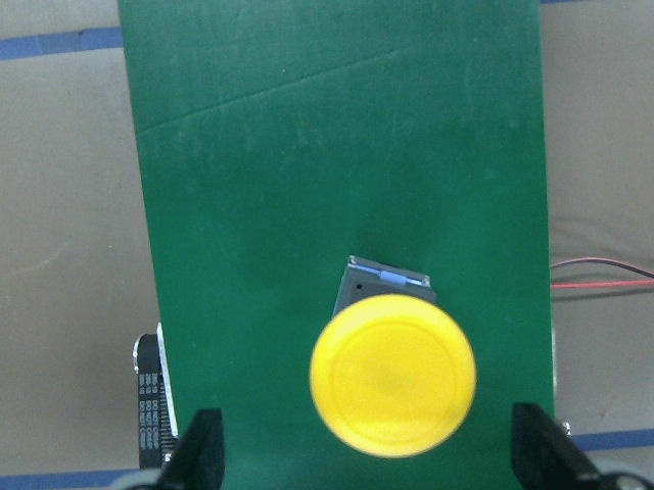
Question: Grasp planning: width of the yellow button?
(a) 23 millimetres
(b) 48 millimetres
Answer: b

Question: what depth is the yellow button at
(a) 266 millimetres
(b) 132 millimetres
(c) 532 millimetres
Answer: b

